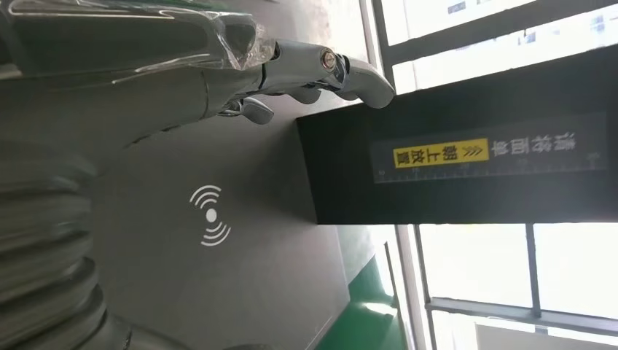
What's the depth of pixel 99,246 in this frame (centimetres)? Leave out the unit.
=> 19
What's the depth of pixel 111,292 in this frame (centimetres)? Leave out the unit.
=> 19
If I drew a straight line from pixel 111,292 to pixel 99,246, how long would it be (centimetres)? Leave out the unit.
=> 3
